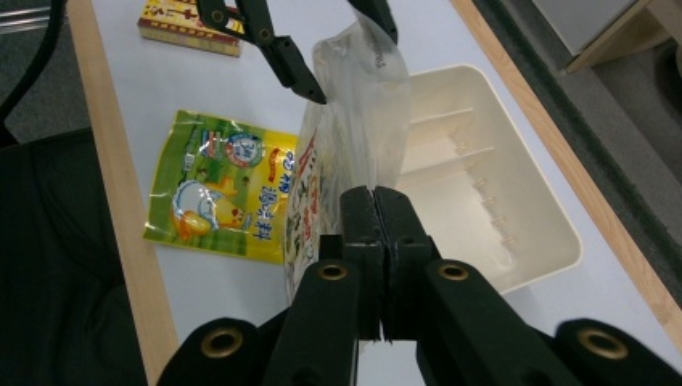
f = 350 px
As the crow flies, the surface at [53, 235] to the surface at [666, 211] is 1712 mm.
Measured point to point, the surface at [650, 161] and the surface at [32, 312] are 1787 mm apart.
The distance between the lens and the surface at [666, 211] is 1229 mm.
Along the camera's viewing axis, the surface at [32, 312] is 373 mm out.
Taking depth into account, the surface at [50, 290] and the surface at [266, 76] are 351 mm apart.
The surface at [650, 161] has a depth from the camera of 1305 mm.
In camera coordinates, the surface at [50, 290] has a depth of 389 mm.
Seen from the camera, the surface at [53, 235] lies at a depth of 421 mm.
